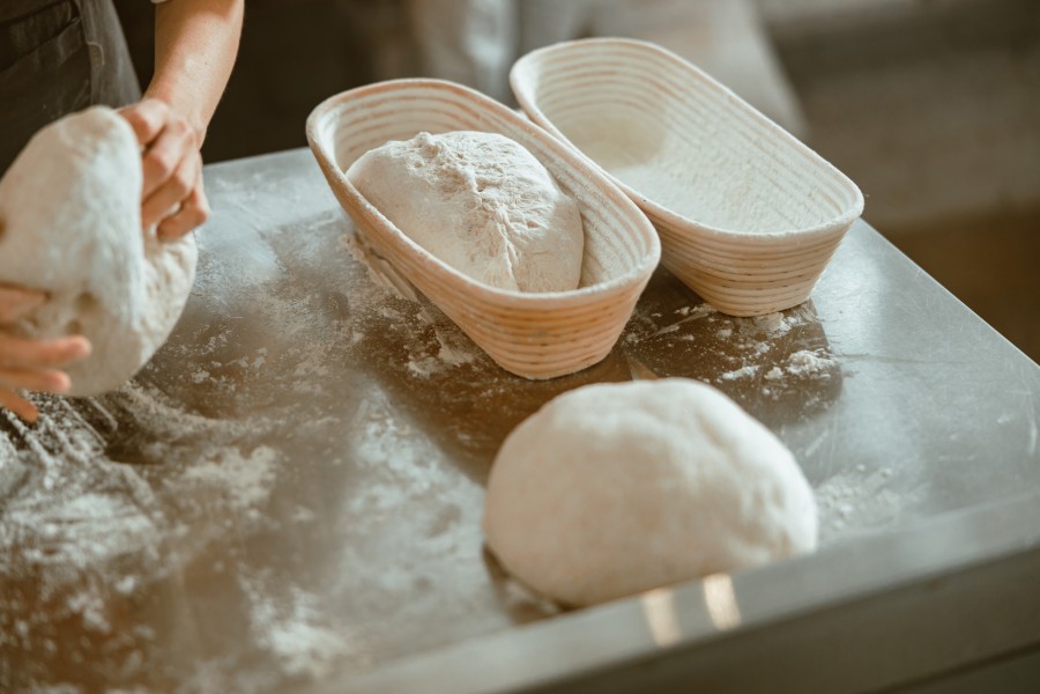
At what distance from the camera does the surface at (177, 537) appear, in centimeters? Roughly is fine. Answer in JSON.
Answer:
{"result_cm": 97}
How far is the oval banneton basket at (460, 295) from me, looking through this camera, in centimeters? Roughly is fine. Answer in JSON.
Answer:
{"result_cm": 104}
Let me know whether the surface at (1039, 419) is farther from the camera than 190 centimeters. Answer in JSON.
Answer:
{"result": false}
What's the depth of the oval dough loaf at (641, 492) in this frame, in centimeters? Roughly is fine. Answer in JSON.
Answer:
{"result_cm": 91}
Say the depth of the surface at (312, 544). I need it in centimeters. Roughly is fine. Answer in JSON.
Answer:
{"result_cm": 97}
